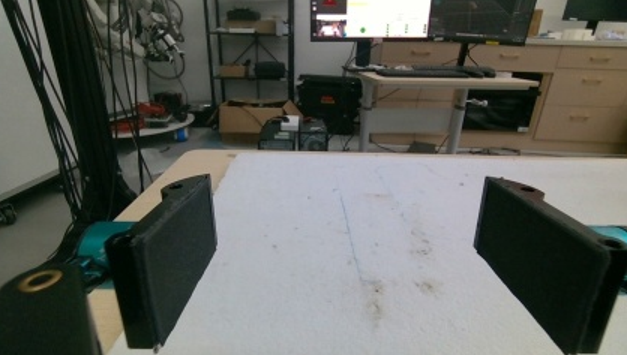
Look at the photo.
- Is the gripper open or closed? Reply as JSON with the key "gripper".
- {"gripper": "open"}
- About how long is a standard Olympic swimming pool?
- 50 metres
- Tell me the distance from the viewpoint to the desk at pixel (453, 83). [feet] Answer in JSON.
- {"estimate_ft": 4.7}
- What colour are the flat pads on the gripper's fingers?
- The pads on the gripper's fingers are black.
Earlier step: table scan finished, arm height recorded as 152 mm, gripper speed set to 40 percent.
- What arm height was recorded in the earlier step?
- 152 mm
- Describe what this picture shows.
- An open gripper with two black fingers is over a white, slightly marked tabletop, with shelves, monitors and drawers in the room behind it.
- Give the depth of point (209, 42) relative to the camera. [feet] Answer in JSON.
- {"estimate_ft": 9.1}
